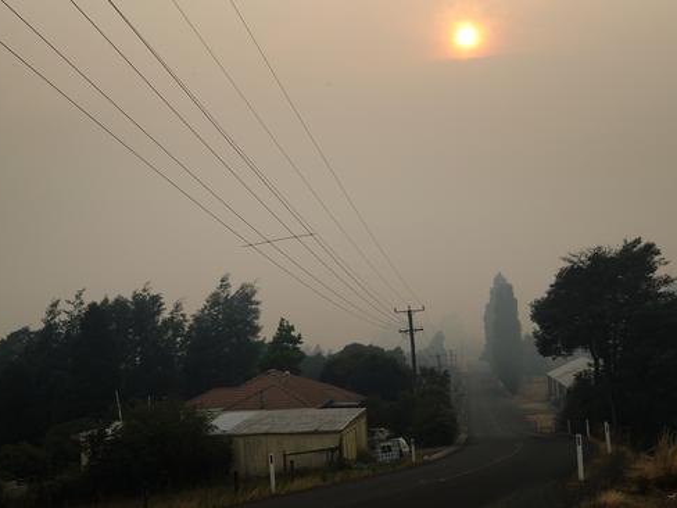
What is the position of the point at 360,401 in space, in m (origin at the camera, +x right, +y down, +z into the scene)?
(1.83, 12.45, 56.13)

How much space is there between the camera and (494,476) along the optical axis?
871 inches

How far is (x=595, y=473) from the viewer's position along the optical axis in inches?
710

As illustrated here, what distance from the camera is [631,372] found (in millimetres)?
50155

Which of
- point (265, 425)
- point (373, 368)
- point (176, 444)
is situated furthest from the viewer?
point (373, 368)

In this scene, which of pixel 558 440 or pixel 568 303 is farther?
pixel 568 303

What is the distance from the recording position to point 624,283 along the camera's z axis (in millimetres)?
51252

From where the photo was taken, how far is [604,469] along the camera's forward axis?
18.4 meters

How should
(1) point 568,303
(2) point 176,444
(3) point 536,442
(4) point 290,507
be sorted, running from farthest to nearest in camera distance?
(1) point 568,303 > (3) point 536,442 > (2) point 176,444 > (4) point 290,507

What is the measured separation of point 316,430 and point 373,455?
7507 millimetres

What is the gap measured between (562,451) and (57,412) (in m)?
57.7

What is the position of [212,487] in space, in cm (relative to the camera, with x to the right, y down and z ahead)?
(-455, 850, 2441)

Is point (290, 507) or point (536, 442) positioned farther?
point (536, 442)

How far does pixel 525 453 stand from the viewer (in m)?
33.3

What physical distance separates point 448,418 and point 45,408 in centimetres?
4557

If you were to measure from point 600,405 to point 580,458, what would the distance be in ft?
126

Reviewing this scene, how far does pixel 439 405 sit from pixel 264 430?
88.8ft

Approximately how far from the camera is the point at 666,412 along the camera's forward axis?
48.1 m

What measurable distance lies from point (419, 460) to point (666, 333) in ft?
86.7

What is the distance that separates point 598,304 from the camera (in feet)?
167

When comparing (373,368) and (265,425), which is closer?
(265,425)

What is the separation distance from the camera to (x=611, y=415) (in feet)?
169

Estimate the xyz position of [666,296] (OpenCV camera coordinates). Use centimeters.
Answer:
(2570, 332, 5125)
